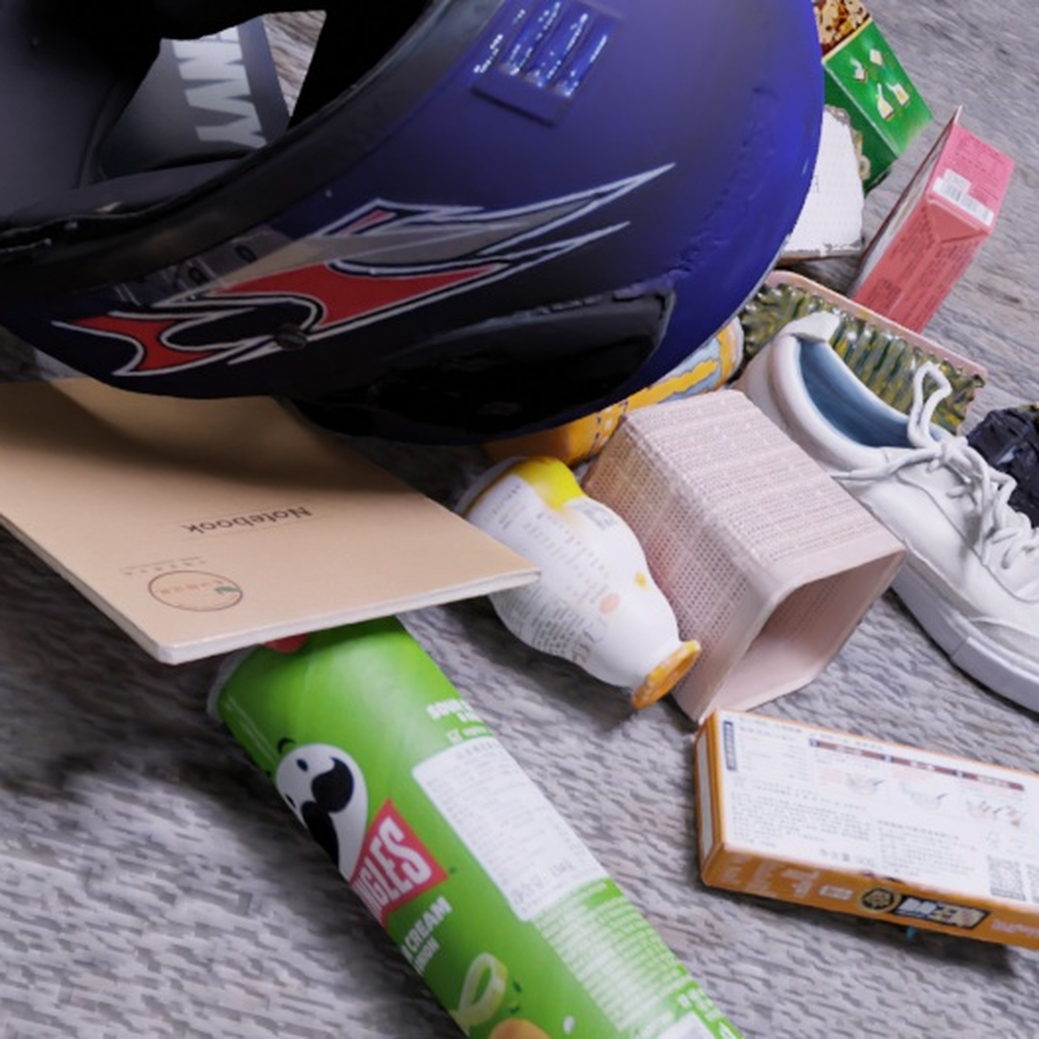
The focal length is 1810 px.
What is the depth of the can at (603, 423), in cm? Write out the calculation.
Opposite edges: (497, 460), (743, 331)
Physical size ≈ 12.7 cm
Size in pixels = √((743 − 497)² + (460 − 331)²) = 278 px
Distance from the camera = focal length × physical size / size in pixels = 1810 × 12.7 / 278 = 82.7 cm
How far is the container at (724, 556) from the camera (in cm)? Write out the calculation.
Opposite edges: (675, 399), (798, 689)
Physical size ≈ 13.3 cm
Size in pixels = √((798 − 675)² + (689 − 399)²) = 315 px
Distance from the camera = focal length × physical size / size in pixels = 1810 × 13.3 / 315 = 76.4 cm
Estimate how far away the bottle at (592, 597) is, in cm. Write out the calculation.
Opposite edges: (471, 486), (676, 685)
Physical size ≈ 11.4 cm
Size in pixels = √((676 − 471)² + (685 − 486)²) = 286 px
Distance from the camera = focal length × physical size / size in pixels = 1810 × 11.4 / 286 = 72.1 cm
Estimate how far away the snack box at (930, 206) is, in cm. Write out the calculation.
Opposite edges: (990, 144), (880, 315)
Physical size ≈ 11.4 cm
Size in pixels = √((990 − 880)² + (315 − 144)²) = 203 px
Distance from the camera = focal length × physical size / size in pixels = 1810 × 11.4 / 203 = 101.6 cm
